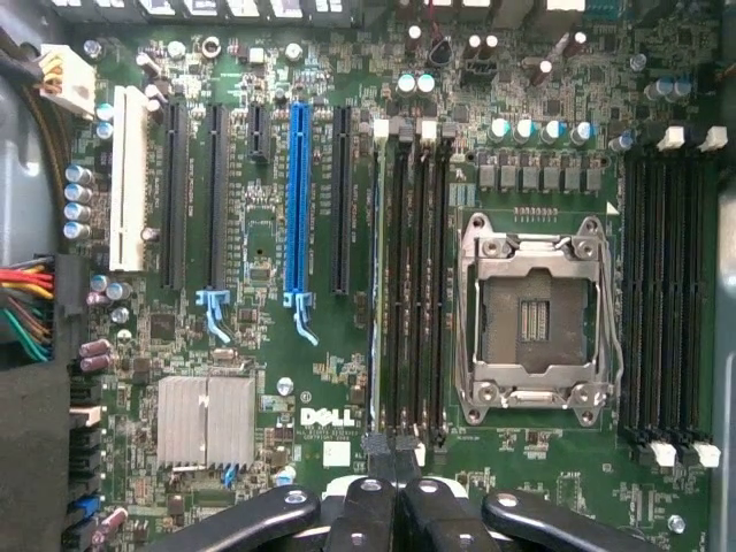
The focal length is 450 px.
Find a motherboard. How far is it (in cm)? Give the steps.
Location: (420, 224)
Edge pixels: (90, 275), (712, 276)
Size in pixels = sqrt((712 - 90)**2 + (276 - 275)**2) = 622 px
Real size ~ 31.2 cm
Distance = focal length * real size / size in pixels = 450 * 31.2 / 622 = 22.6 cm
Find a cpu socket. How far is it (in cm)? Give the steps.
Location: (535, 298)
Edge pixels: (533, 408), (536, 235)
Size in pixels = sqrt((536 - 533)**2 + (408 - 235)**2) = 173 px
Real size ~ 8.5 cm
Distance = focal length * real size / size in pixels = 450 * 8.5 / 173 = 22.1 cm
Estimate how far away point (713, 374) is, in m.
0.225
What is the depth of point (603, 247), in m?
0.222
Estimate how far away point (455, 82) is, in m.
0.227
